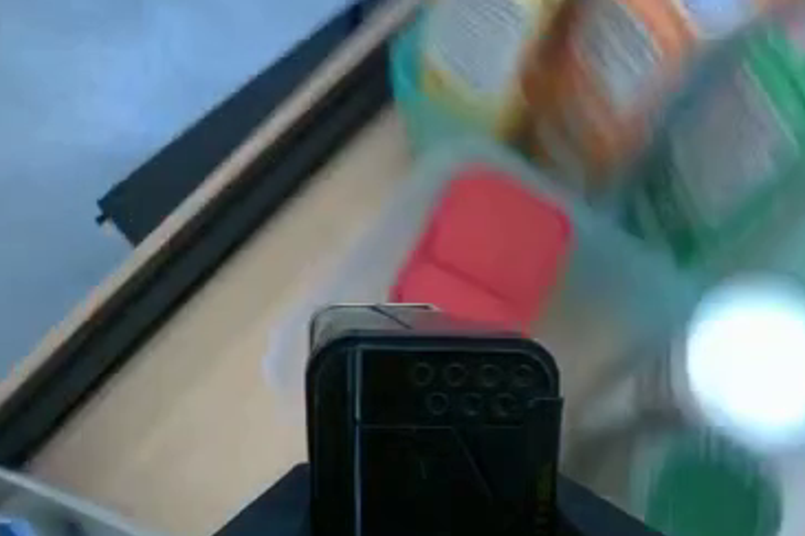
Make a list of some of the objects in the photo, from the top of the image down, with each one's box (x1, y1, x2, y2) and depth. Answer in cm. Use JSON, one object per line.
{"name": "teal plastic basket", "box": [389, 18, 495, 156], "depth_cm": 30.8}
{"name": "red object", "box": [392, 167, 572, 332], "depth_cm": 24.3}

